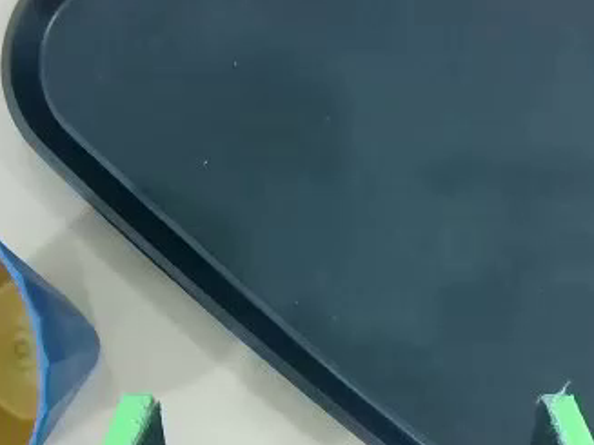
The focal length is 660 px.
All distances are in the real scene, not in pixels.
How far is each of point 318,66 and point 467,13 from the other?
7.7cm

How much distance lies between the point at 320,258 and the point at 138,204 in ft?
0.246

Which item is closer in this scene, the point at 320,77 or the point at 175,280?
the point at 175,280

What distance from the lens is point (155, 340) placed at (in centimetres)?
25.3

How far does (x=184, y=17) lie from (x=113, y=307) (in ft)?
0.406

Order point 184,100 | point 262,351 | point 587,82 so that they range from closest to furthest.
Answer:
1. point 262,351
2. point 184,100
3. point 587,82

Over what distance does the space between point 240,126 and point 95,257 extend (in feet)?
0.258

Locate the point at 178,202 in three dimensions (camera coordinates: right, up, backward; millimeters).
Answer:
(-47, 8, -258)

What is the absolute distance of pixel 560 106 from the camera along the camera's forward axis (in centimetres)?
28.6

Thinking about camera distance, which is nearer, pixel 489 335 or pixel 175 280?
pixel 175 280

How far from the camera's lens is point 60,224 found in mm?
254

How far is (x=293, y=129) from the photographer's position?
10.55 inches

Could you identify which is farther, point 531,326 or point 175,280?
point 531,326

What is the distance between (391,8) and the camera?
282 mm

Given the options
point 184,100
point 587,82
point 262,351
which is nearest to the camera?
point 262,351

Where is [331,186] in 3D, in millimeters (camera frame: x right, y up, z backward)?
(14, 15, -267)

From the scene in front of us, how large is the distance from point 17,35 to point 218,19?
86 millimetres

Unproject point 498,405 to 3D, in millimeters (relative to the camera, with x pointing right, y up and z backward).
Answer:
(85, -78, -263)

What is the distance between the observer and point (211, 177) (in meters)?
0.261

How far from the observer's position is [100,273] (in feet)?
0.832

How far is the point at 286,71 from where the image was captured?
0.271m

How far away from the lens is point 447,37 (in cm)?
28.3

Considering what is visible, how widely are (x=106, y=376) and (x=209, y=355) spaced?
43mm
